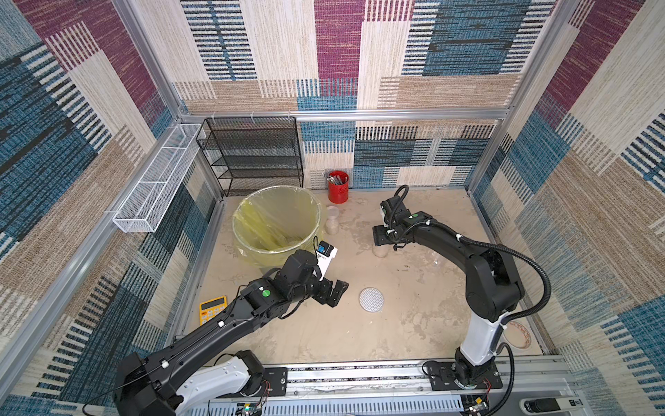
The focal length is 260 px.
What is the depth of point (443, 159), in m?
1.160
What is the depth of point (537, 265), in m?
0.452
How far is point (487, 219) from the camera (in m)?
1.156
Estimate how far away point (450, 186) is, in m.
1.271
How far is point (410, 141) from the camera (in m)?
1.085
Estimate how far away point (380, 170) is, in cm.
119.7
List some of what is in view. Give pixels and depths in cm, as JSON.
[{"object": "patterned white jar lid", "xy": [371, 299], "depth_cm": 89.3}, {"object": "red cup with utensils", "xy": [338, 181], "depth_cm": 105.8}, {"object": "small plastic jar with rice", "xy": [331, 226], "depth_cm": 104.2}]
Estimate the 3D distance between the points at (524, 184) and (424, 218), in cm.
50.6
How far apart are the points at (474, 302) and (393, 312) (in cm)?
38.4
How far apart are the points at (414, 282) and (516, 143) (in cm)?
62.7
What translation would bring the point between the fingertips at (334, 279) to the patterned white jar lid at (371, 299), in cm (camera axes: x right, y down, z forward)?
12.4, 10.0, 13.5
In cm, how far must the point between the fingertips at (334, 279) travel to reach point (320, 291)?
10.4
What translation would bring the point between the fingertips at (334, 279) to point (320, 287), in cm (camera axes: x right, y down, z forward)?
-3.5, -0.5, -9.9
